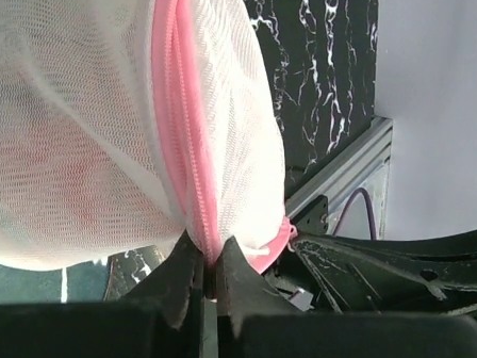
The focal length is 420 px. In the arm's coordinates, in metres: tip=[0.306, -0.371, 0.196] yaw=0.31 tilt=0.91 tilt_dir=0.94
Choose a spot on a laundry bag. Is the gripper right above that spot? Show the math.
Laundry bag: pixel (85, 114)
Where the gripper would land: (14, 133)
Error right in the picture ≈ -0.024 m, after correcting for the viewing angle (in raw pixels, the point is right of the landing spot)
Error up in the picture ≈ 0.039 m
Picture right, in the arm's axes = (cos(yaw), sin(yaw)) = (cos(0.31), sin(0.31)) = (0.952, 0.305)
Picture up, in the arm's axes = (-sin(yaw), cos(yaw)) = (-0.305, 0.952)
Move = error right × picture right + error up × picture up = -0.024 × (0.952, 0.305) + 0.039 × (-0.305, 0.952) = (-0.035, 0.030) m
Goal = tip + move = (0.306, -0.371) + (-0.035, 0.030) = (0.271, -0.341) m
Length of the move = √((-0.035)² + 0.030²) = 0.046 m
Lined up (within 0.02 m)? 0.046 ≥ 0.02, so no
